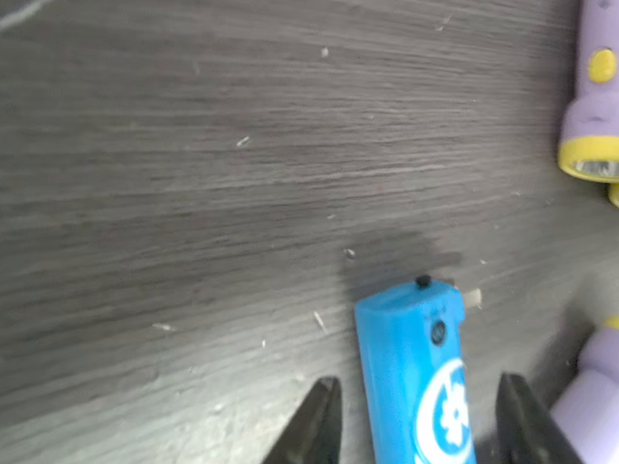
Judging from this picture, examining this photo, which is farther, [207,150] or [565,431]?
[565,431]

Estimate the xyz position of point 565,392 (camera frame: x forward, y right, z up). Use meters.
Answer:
(0.189, 0.129, -0.077)

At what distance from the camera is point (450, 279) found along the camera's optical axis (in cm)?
17.2

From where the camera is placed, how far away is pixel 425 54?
6.22 inches

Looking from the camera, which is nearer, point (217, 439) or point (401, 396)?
point (401, 396)

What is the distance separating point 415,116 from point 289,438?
0.396 feet

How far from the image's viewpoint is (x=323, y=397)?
0.300 feet

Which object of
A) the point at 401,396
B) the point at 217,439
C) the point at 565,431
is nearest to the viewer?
the point at 401,396

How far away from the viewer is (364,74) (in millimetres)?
150

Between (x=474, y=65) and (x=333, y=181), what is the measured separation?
87mm

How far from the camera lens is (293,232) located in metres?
0.148

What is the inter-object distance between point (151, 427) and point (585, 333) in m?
0.212

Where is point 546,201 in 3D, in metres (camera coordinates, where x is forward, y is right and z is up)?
(0.190, 0.125, 0.014)

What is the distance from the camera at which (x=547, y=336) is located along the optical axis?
0.646 feet

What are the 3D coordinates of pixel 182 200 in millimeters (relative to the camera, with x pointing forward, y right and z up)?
(136, -36, 10)

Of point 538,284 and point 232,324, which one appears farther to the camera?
point 538,284

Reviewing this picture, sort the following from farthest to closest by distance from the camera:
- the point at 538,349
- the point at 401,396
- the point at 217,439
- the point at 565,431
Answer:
the point at 538,349
the point at 565,431
the point at 217,439
the point at 401,396

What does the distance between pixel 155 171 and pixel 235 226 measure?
0.091ft

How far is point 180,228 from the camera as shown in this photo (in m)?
0.137

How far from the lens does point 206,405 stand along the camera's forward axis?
5.69 inches

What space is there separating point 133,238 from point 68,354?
3.1 cm

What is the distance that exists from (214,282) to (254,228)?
0.019 meters

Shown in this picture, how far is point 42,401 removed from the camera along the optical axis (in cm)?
13.1
